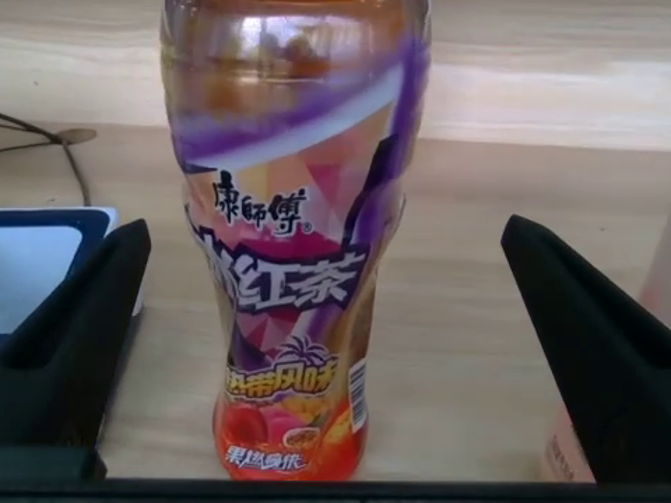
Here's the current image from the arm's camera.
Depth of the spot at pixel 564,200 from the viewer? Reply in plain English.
From the lens, the spot at pixel 564,200 is about 40.7 cm away.
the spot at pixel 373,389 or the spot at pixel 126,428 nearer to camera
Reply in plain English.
In the depth comparison of the spot at pixel 373,389 and the spot at pixel 126,428, the closer one is the spot at pixel 126,428.
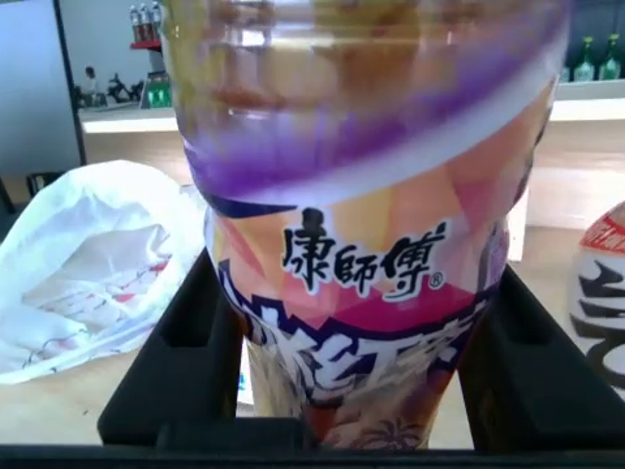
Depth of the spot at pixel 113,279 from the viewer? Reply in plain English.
From the lens, the spot at pixel 113,279 is about 58.2 cm away.
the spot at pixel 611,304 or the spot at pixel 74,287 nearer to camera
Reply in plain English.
In the depth comparison of the spot at pixel 611,304 and the spot at pixel 74,287, the closer one is the spot at pixel 611,304.
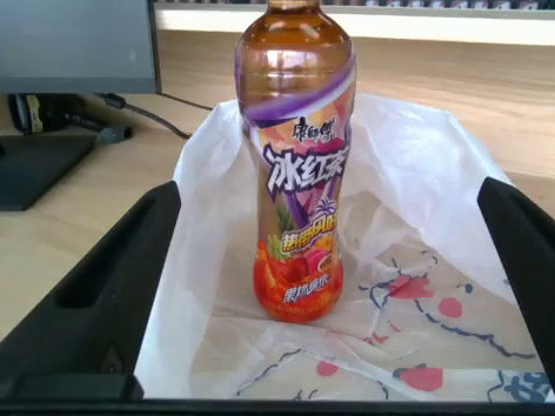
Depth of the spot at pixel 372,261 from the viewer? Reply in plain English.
From the lens, the spot at pixel 372,261 is about 31.3 cm away.
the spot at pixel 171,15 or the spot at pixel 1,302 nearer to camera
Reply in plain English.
In the depth comparison of the spot at pixel 171,15 and the spot at pixel 1,302, the closer one is the spot at pixel 1,302.
